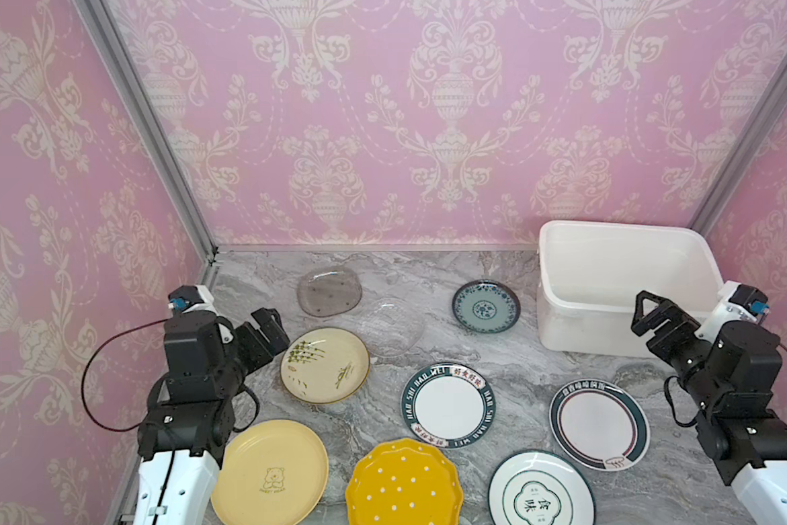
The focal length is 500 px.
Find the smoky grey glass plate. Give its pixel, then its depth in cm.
(324, 292), 115.1 cm
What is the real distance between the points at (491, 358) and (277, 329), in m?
0.498
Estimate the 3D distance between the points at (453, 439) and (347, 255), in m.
0.539
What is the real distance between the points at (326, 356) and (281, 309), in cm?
17.8
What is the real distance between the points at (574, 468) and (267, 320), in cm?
57.7
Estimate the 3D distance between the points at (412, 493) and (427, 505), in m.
0.033
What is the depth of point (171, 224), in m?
1.124
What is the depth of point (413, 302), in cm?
113.0
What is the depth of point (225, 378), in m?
0.609
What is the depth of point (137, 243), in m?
0.982
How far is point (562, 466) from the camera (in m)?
0.878
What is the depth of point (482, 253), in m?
1.234
